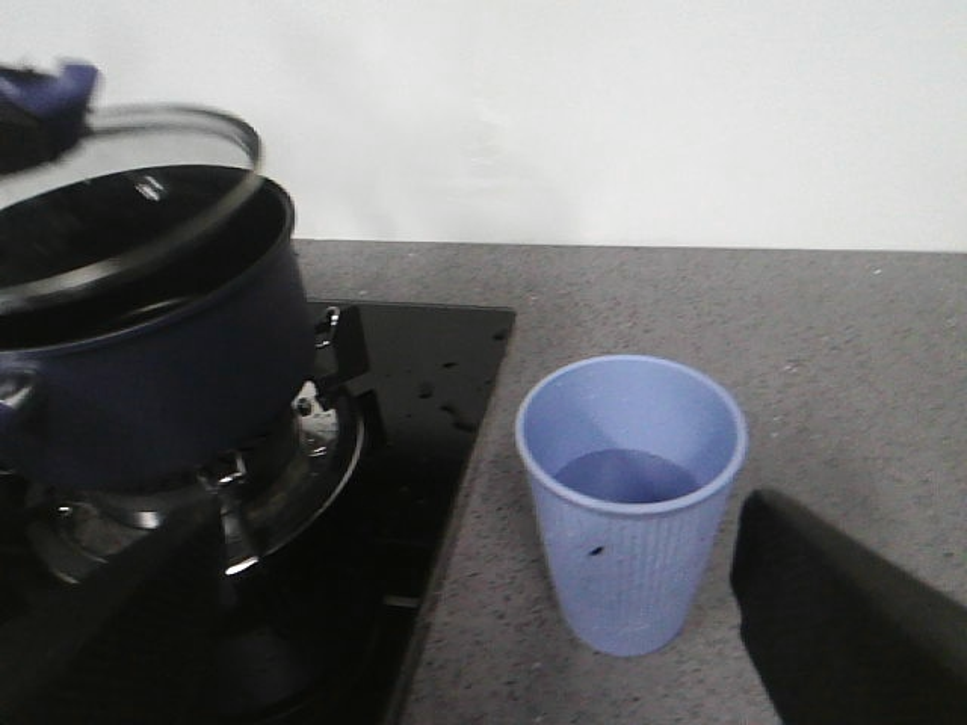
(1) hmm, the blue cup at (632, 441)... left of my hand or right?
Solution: The blue cup? right.
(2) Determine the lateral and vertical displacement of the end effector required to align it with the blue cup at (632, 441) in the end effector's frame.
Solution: Go 64 millimeters right and 80 millimeters down.
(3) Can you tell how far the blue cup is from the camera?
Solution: Roughly 321 millimeters.
